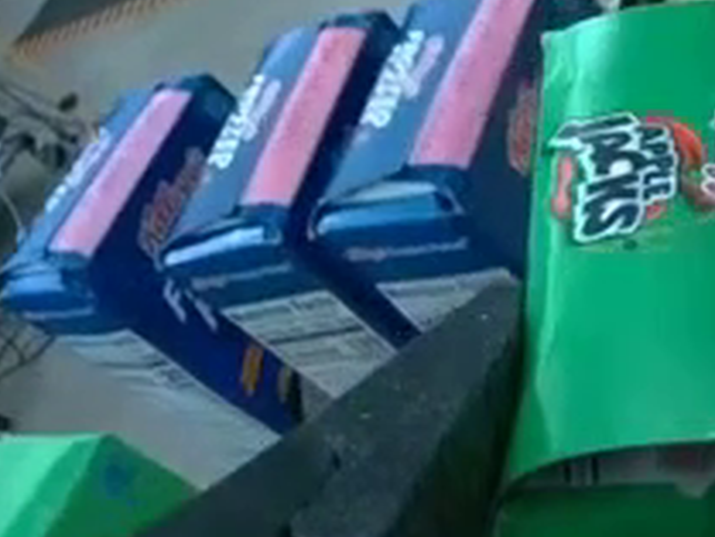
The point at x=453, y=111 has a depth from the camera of 0.222 m.
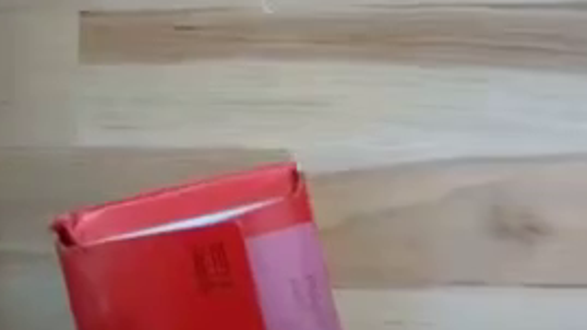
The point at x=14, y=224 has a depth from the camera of 0.225 m.
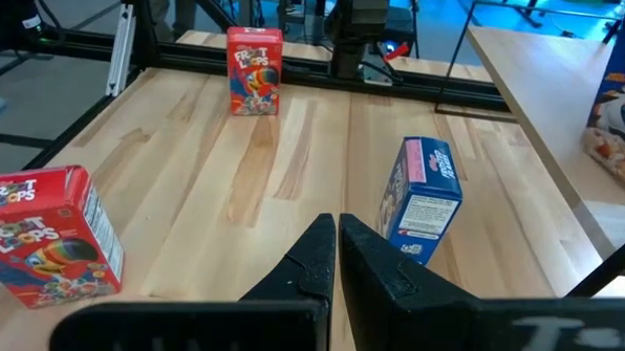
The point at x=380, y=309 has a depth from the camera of 0.066 m.
